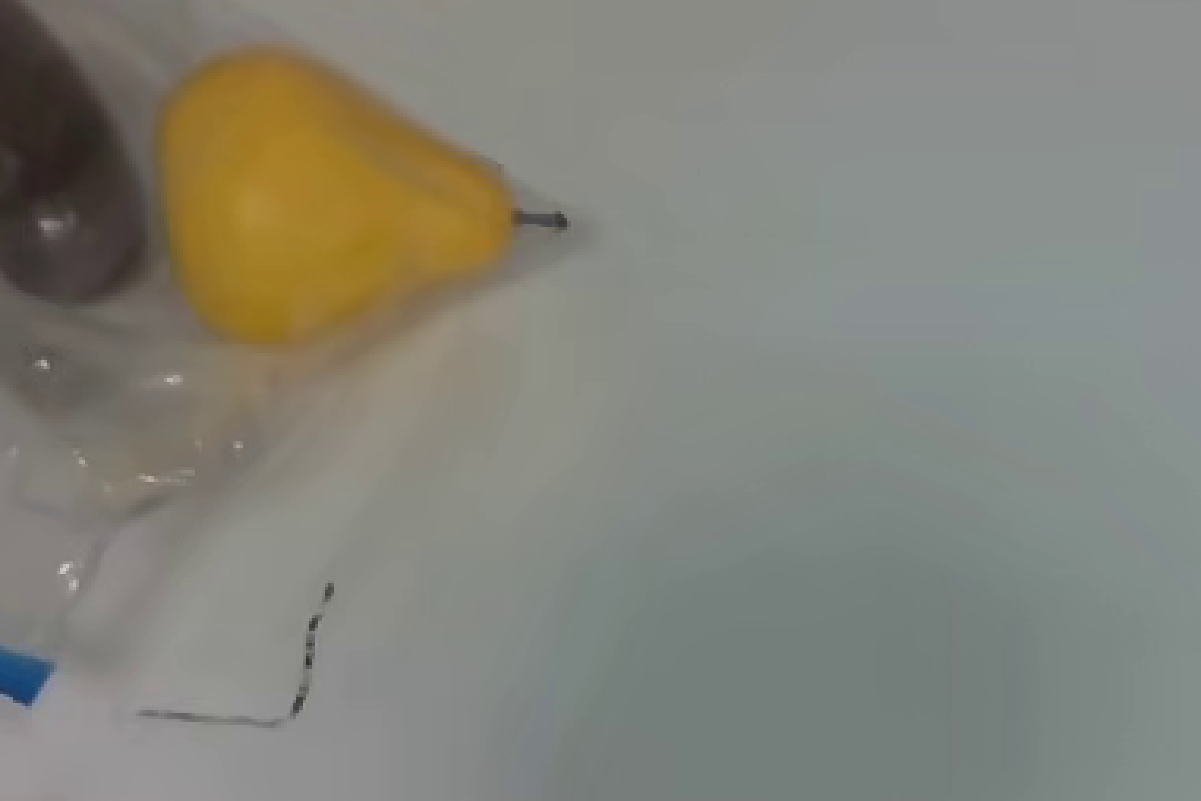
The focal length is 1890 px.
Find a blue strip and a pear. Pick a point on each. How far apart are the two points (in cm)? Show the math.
Blue strip: at (17, 676), depth ≈ 42.5 cm
Pear: at (319, 209), depth ≈ 50.3 cm
Gap across the image ≈ 12.6 cm
Depth gap = 50.3 − 42.5 = 7.8 cm
Total distance = √(gap across the image² + depth gap²) = √(12.6² + 7.8²) = 14.8 cm
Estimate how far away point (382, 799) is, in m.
0.443
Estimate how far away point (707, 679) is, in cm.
47.4
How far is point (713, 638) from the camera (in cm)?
48.3
